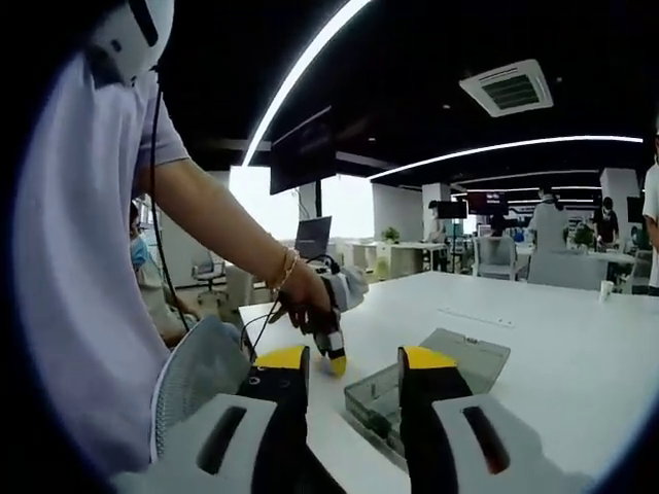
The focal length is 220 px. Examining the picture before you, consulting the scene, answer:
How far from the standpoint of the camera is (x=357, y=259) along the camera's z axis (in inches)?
202.09

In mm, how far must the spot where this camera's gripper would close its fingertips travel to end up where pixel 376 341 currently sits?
421

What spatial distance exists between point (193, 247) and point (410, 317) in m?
4.611

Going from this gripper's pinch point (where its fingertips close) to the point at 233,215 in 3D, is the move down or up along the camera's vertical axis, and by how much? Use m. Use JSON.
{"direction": "up", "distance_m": 0.101}

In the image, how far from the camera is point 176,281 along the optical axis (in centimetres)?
359.7

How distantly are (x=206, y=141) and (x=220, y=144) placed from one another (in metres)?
0.310

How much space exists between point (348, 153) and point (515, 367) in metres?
4.815

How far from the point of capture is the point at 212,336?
26.0cm

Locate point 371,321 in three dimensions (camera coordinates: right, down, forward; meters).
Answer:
(0.078, 0.213, 0.632)

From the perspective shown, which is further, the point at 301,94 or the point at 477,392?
the point at 301,94

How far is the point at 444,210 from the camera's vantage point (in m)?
3.837

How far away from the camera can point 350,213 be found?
555.1 centimetres

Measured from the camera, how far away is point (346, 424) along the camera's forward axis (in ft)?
0.777

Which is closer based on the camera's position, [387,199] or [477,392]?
[477,392]

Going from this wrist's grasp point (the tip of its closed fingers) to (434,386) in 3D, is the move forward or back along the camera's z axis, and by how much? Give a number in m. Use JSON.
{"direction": "back", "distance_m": 0.059}

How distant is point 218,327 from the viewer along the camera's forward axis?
0.292 m

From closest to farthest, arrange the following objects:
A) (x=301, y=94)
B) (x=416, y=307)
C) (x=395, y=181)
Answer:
(x=416, y=307)
(x=301, y=94)
(x=395, y=181)

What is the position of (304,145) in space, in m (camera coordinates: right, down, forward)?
(-0.208, -0.536, 0.995)

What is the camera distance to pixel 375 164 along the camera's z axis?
187.00 inches

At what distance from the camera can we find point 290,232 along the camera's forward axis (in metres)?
4.667

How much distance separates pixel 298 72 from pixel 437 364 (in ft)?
7.712

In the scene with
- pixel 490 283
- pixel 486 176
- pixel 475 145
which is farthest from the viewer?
pixel 486 176

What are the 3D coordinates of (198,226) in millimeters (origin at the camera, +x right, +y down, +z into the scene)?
(-186, -31, 228)

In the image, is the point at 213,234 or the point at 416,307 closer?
the point at 213,234

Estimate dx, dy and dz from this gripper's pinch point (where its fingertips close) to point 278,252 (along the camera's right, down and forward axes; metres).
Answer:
(-0.105, -0.054, 0.167)

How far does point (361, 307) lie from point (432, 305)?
0.264 metres

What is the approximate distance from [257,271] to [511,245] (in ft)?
7.426
